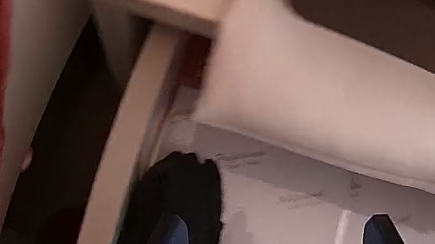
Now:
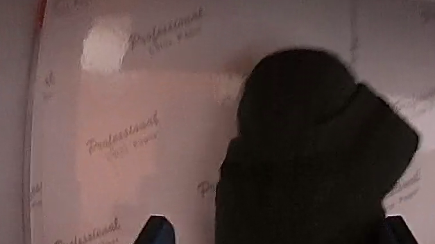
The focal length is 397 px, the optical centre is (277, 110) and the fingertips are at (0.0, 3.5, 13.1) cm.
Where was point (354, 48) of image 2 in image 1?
[352, 187]
